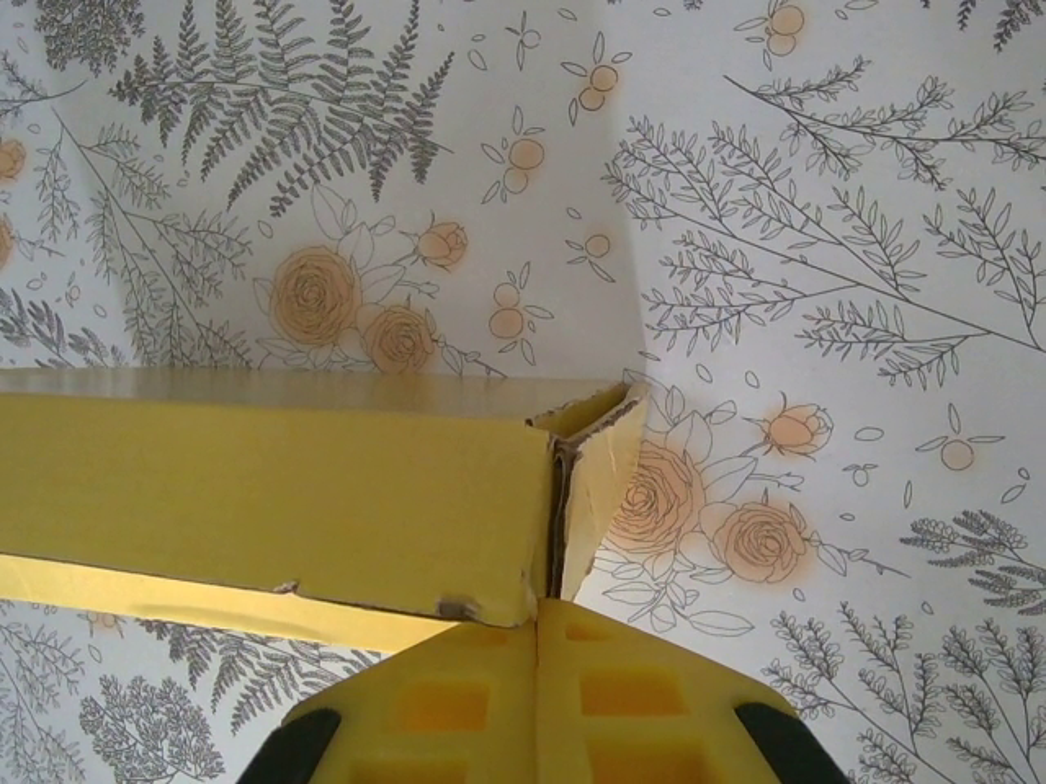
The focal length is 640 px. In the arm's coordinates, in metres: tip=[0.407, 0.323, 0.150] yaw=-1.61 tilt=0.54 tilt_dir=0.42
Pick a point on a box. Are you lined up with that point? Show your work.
Box: pixel (329, 507)
Spot straight below the gripper: (628, 506)
Error right in the image ~ -0.028 m
Error up in the image ~ 0.019 m
Image right, in the arm's axes = (cos(yaw), sin(yaw)) = (cos(-1.61), sin(-1.61)) = (-0.039, -0.999)
Image up, in the arm's axes = (-sin(yaw), cos(yaw)) = (0.999, -0.039)
Move = error right * image right + error up * image up = -0.028 * (-0.039, -0.999) + 0.019 * (0.999, -0.039) = (0.020, 0.027) m
Goal = tip + move = (0.407, 0.323) + (0.020, 0.027) = (0.427, 0.350) m
Distance to move = sqrt(0.020**2 + 0.027**2) = 0.034 m
Lined up (within 0.02 m)? 0.034 >= 0.02, so no
